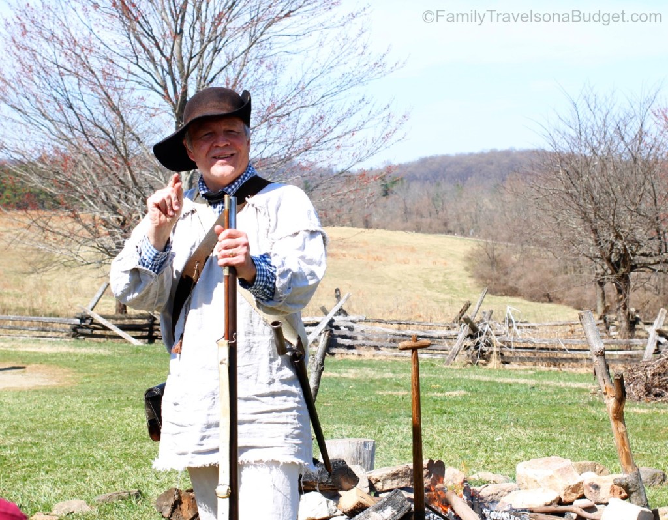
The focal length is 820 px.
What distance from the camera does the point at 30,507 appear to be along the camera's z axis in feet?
17.5

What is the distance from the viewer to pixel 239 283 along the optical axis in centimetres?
235

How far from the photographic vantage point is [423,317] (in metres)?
29.7

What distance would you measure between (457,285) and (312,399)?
162ft

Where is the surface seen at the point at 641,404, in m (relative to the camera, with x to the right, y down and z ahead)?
(4.39, 2.06, 11.69)

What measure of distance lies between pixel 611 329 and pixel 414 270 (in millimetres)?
33160

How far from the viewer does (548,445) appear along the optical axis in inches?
322

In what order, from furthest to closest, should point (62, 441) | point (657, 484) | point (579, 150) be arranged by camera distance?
point (579, 150)
point (62, 441)
point (657, 484)

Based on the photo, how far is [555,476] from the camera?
4.83 meters

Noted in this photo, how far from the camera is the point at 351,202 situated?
1523 centimetres

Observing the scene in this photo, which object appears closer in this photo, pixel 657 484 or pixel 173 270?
pixel 173 270

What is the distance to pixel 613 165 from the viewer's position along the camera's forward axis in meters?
18.9

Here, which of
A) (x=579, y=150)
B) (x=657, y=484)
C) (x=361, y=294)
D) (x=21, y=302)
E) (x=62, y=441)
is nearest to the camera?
(x=657, y=484)

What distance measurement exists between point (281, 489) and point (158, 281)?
28.6 inches

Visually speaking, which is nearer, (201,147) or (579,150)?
(201,147)

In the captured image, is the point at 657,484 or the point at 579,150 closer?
the point at 657,484

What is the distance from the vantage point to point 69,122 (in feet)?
46.2

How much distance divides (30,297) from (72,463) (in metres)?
26.4

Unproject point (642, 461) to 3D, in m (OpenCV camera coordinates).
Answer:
(2.79, 1.82, 7.39)

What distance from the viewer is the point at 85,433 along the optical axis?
8766mm

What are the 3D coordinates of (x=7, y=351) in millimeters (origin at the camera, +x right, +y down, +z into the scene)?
(-7880, 2212, 19781)

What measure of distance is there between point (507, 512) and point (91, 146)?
11.8 metres

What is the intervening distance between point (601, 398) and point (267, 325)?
1051 centimetres
